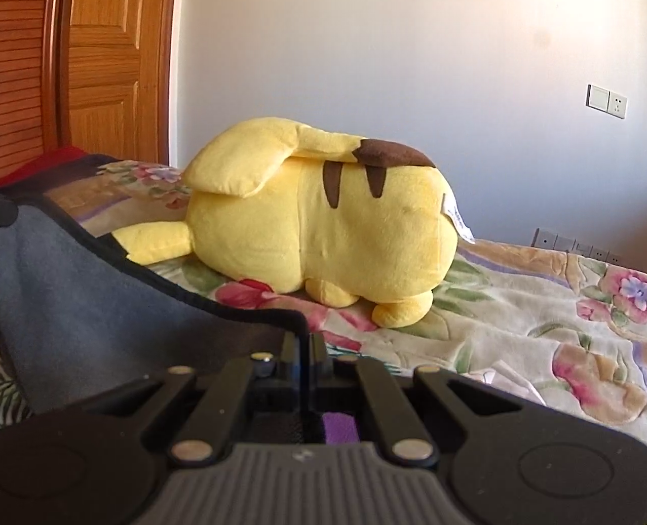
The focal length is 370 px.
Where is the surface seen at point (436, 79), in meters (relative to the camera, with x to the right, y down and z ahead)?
(0.426, -0.671, 1.228)

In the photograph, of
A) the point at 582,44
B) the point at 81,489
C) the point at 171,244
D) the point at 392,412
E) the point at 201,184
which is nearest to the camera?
the point at 81,489

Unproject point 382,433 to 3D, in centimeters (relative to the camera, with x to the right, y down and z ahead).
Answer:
(1.1, 3.1, 6.2)

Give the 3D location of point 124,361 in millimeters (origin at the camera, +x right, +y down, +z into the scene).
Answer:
(-106, 54, 176)

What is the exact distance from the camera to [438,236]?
0.42 m

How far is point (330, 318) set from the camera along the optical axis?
1.526 ft

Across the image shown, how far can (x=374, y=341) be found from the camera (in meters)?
0.44

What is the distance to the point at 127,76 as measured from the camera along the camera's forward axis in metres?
1.35

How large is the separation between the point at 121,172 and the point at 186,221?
43.4cm

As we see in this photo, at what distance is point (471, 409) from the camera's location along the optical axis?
73 millimetres

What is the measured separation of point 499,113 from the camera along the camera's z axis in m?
1.19

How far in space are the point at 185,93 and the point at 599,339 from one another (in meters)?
1.89

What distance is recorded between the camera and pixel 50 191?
616mm

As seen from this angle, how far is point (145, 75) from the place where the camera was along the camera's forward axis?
1.45 metres

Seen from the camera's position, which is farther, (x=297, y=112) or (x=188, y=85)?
(x=188, y=85)

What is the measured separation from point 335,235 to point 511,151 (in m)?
1.09

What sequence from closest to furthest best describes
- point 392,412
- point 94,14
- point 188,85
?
point 392,412, point 94,14, point 188,85

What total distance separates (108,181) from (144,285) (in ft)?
2.26

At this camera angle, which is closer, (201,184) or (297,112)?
(201,184)

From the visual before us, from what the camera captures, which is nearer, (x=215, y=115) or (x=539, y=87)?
(x=539, y=87)

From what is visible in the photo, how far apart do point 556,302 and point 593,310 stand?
81 mm

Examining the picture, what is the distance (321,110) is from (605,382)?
1379mm

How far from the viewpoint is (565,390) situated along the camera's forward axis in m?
0.36
